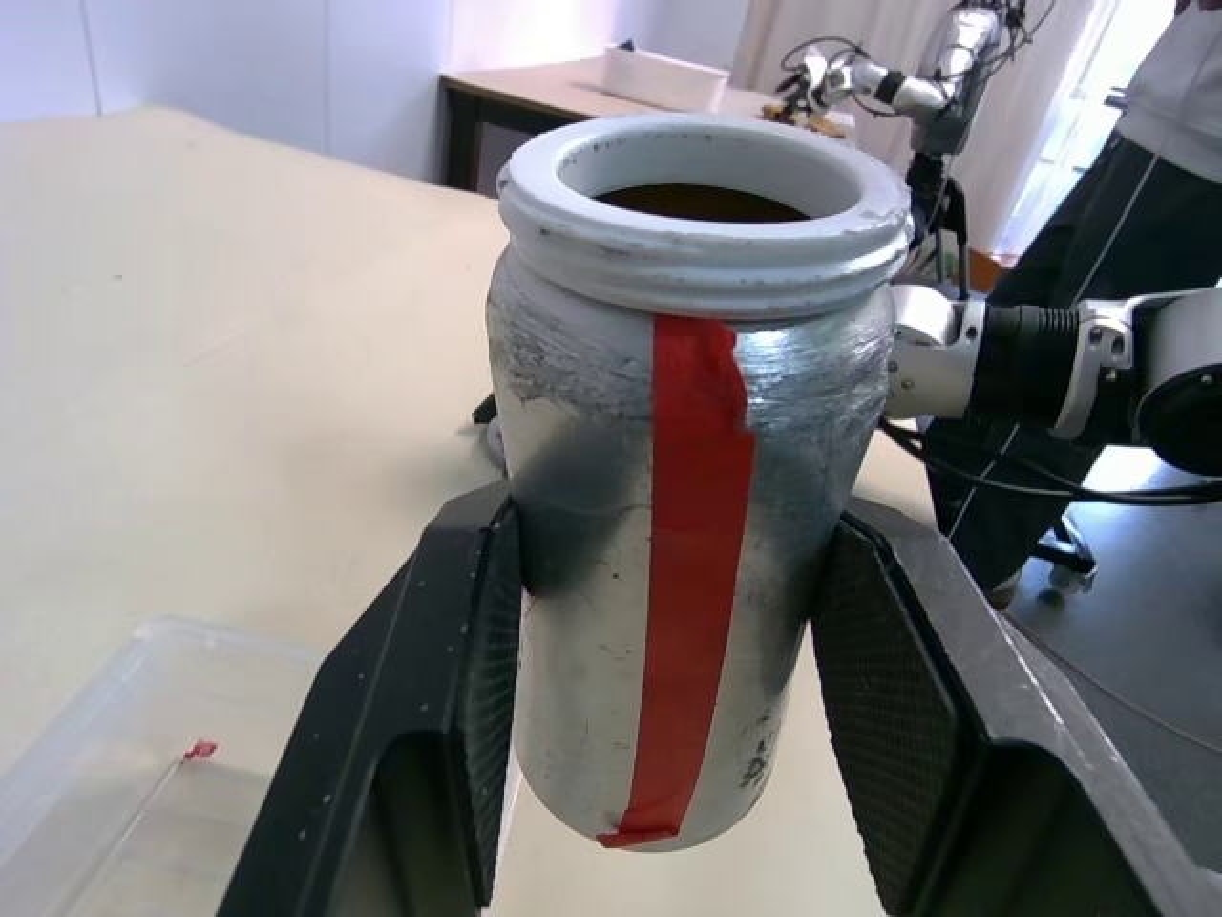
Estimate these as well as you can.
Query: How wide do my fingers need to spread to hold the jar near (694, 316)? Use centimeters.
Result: 3.5 cm
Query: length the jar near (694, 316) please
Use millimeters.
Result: 92 mm
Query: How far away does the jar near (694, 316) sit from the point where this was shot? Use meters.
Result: 0.064 m
